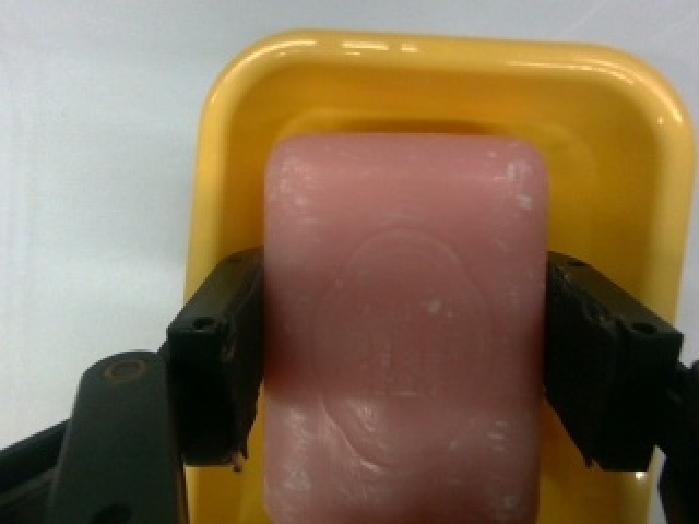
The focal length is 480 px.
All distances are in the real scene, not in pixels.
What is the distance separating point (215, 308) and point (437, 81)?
0.060 metres

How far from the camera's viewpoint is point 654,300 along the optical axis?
8.8 cm

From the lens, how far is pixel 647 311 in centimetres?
6.9

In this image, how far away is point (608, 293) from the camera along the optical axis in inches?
2.89

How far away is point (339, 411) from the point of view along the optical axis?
0.247ft

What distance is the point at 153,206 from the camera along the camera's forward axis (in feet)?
0.437

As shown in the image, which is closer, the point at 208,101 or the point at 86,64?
the point at 208,101

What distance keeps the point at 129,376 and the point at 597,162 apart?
9.5 cm

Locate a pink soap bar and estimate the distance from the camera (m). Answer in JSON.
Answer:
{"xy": [407, 271], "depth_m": 0.074}

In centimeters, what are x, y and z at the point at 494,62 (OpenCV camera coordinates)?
(2.7, -3.7, 8.8)

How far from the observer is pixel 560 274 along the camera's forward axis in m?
0.080

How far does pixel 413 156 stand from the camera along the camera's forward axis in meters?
0.074

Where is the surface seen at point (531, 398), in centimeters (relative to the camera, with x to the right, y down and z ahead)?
(3.0, 2.2, 7.7)

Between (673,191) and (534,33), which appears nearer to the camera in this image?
(673,191)

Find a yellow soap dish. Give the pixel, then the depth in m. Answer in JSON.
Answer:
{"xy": [446, 90], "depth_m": 0.094}

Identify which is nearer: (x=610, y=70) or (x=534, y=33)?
(x=610, y=70)

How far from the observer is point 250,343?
0.074m

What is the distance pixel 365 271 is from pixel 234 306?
0.067 feet

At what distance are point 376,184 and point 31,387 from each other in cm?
12.8
